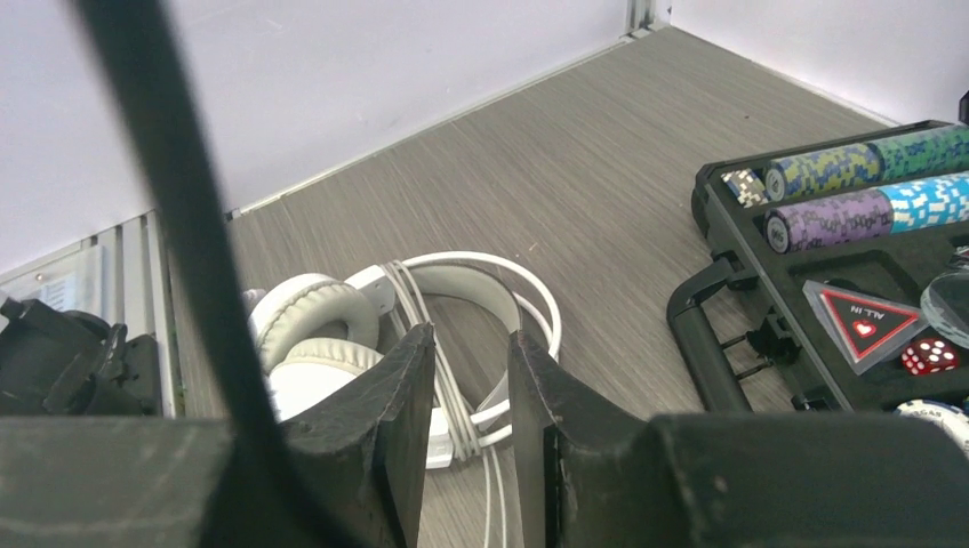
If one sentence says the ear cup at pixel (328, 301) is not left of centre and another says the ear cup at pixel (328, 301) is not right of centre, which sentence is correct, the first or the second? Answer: the second
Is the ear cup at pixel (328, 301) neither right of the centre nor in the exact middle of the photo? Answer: yes
